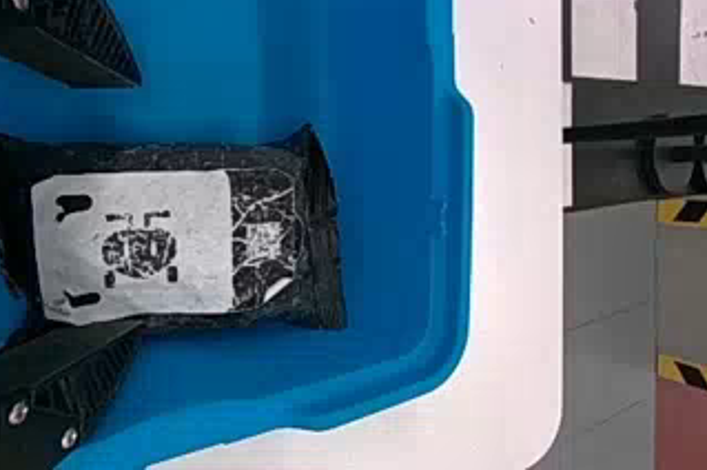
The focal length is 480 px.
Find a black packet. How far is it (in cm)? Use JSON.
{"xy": [176, 236], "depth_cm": 17.6}
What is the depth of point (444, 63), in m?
0.20
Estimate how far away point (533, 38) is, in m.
0.33
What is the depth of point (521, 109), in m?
0.33
